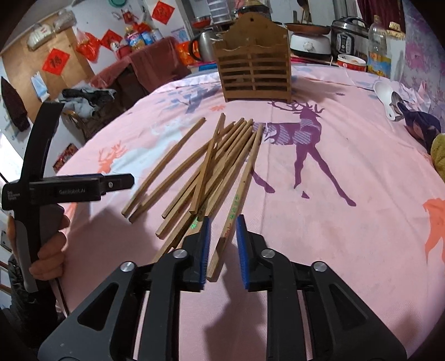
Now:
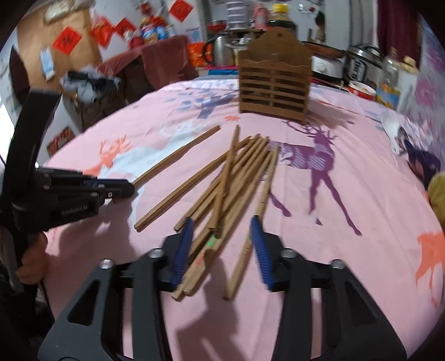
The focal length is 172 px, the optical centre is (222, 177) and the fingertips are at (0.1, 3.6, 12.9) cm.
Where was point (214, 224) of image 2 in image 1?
[195, 208]
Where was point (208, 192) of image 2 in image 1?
[192, 179]
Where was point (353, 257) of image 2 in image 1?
[347, 231]
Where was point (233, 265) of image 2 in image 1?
[215, 246]
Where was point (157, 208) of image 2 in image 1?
[147, 200]
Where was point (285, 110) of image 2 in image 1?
[269, 91]
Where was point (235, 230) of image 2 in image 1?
[217, 211]
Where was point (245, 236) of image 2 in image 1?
[226, 217]
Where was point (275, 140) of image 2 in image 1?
[259, 121]
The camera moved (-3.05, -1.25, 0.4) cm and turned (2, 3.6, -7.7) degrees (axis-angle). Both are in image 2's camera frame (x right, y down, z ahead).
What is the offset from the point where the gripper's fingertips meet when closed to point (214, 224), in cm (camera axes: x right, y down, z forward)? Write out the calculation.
Same point in image 1: (195, 208)
Lens distortion: small
With the camera's turn undone = (195, 208) rotated by (-2, -3.6, 7.7) degrees = (179, 210)
Shift in x = 179 - 214 = -35 px
Pixels from centre = 179 - 222 = -43 px
Depth = (focal length · move right - pixels from centre · move ahead) / shift = (172 · (-3.05) - (-43) · 0.4) / (-35) = (-524.6 - (-17.2)) / (-35) = -507.4 / (-35) = 14.5 cm
Right of the camera ≈ -0.7 cm
Down from the camera ≈ 4.2 cm
Offset = (right, down, depth) - fingertips = (-0.7, 4.2, 14.5) - (0.1, 3.6, 12.9) = (-0.8, 0.6, 1.6) cm
Between the fingers? maybe
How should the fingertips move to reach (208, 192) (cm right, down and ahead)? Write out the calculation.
Same point in image 1: (192, 179)
Lens distortion: small
With the camera's turn undone = (192, 179) rotated by (-2, -3.6, 7.7) degrees = (180, 180)
Shift in x = 180 - 208 = -28 px
Pixels from centre = 180 - 222 = -42 px
Depth = (focal length · move right - pixels from centre · move ahead) / shift = (172 · (-3.05) - (-42) · 0.4) / (-28) = (-524.6 - (-16.8)) / (-28) = -507.8 / (-28) = 18.1 cm
Right of the camera = (x - centre x) · depth / focal length = (208 - 222) · 18.1 / 172 = -1.5 cm
Down from the camera = (y - centre y) · depth / focal length = (192 - 177) · 18.1 / 172 = 1.6 cm
Offset = (right, down, depth) - fingertips = (-1.5, 1.6, 18.1) - (0.1, 3.6, 12.9) = (-1.6, -2.0, 5.2) cm
Between the fingers? no
